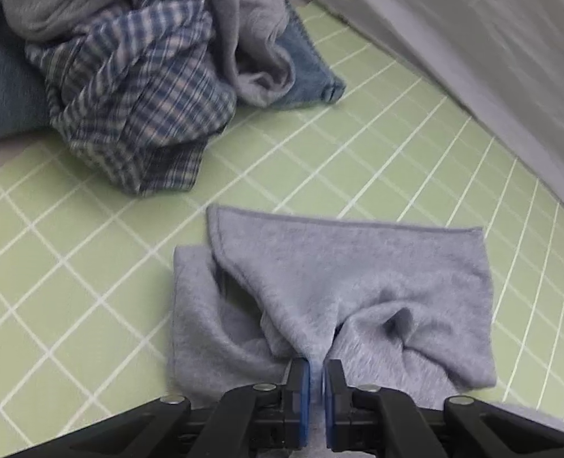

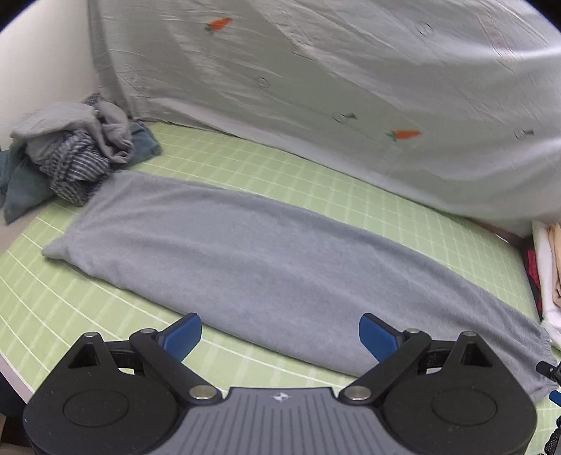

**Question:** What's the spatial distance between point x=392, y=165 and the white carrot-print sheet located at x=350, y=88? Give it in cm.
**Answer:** 20.3 centimetres

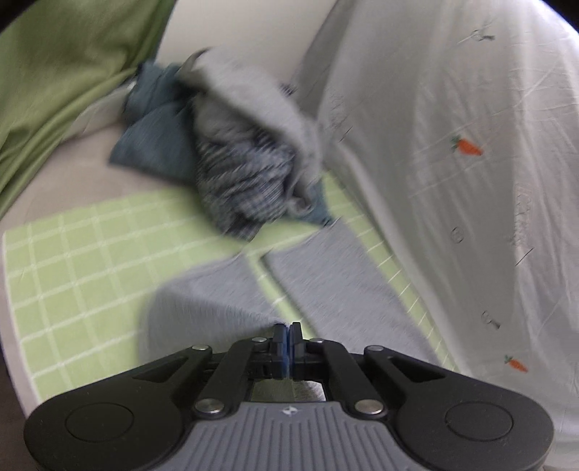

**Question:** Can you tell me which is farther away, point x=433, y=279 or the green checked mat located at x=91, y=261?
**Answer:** Point x=433, y=279

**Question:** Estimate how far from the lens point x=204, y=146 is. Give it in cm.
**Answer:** 32.8 centimetres

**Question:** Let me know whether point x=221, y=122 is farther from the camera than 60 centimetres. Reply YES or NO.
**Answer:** NO

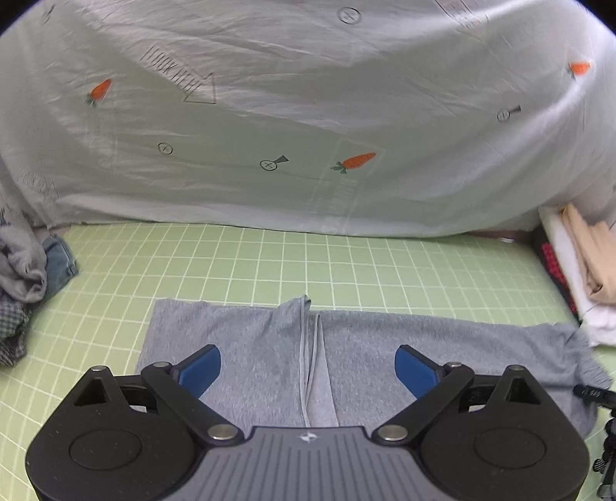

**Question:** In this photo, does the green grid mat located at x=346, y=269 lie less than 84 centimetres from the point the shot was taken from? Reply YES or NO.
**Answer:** YES

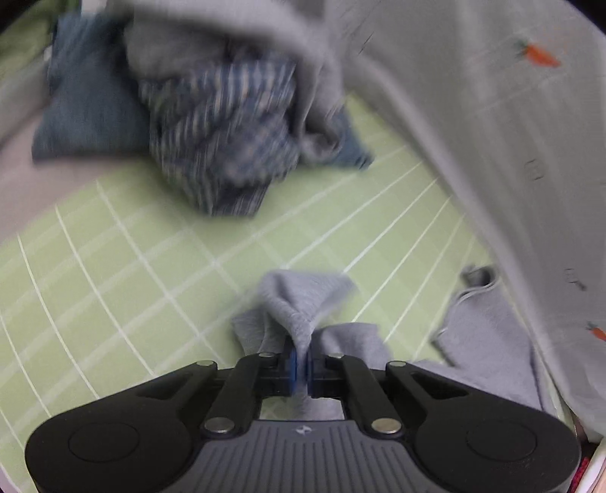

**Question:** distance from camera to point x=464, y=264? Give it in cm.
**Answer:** 36.6 centimetres

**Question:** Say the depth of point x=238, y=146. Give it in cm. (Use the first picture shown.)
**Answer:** 33.5 centimetres

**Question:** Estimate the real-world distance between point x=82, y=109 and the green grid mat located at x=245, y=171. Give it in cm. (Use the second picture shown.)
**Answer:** 38.9 centimetres

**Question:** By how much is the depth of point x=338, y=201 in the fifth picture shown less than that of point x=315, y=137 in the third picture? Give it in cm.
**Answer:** 14.5 centimetres

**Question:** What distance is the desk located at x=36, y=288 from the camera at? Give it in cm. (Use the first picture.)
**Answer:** 22.8 centimetres

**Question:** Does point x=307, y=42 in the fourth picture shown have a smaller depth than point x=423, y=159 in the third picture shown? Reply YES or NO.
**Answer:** YES

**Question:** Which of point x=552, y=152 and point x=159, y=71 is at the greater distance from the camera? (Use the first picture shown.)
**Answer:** Point x=552, y=152

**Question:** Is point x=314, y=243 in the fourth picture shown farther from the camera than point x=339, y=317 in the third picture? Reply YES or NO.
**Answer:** YES

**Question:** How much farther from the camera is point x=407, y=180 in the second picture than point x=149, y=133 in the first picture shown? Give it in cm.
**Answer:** 31.5 centimetres

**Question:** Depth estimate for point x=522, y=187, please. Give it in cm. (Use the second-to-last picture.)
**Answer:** 41.4 centimetres

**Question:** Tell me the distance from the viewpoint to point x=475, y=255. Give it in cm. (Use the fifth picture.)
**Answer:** 39.2 centimetres

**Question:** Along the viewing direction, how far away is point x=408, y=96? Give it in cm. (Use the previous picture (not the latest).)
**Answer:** 33.3 centimetres

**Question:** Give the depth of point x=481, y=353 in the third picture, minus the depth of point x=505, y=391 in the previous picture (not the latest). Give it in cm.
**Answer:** 40.6 centimetres

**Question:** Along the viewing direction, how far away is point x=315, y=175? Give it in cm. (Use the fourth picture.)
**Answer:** 46.2 centimetres

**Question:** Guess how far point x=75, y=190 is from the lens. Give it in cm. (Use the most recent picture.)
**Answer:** 18.8 centimetres

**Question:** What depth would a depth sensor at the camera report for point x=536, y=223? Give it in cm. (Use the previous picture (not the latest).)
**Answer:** 52.9 centimetres

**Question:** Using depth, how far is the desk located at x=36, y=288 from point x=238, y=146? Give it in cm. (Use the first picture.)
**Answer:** 19.0 centimetres

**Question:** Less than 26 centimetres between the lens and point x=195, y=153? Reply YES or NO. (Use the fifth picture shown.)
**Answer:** YES

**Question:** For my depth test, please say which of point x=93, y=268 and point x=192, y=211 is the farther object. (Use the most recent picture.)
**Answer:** Point x=192, y=211

